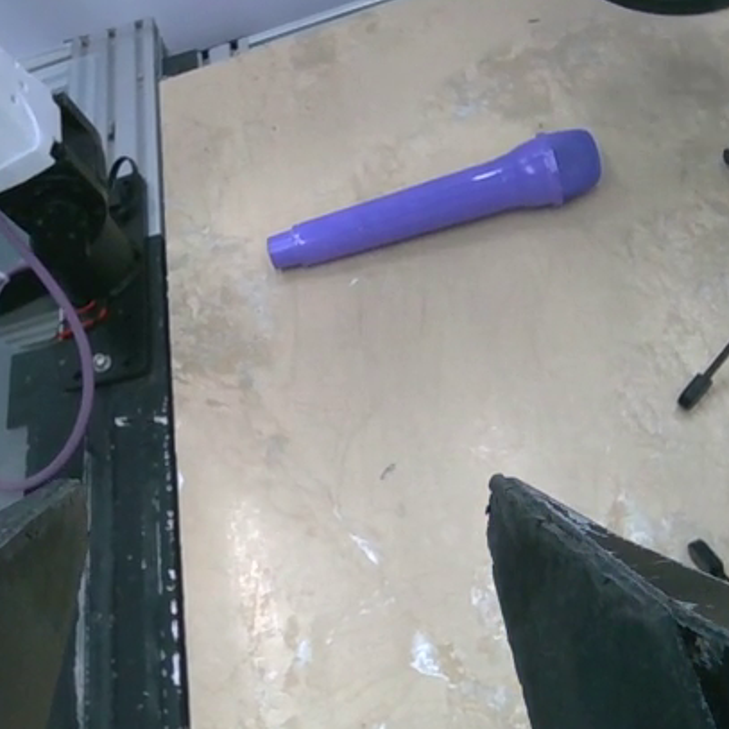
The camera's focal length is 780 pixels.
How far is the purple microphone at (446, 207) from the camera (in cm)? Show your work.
True span ≈ 22.8 cm
Edge pixels: (282, 269), (597, 151)
Span in the image = √((597 - 282)² + (269 - 151)²) = 336 px
Depth = focal length · true span / span in the image = 780 · 22.8 / 336 = 52.9 cm
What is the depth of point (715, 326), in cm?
47.0
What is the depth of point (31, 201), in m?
0.499
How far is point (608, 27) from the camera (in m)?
0.608
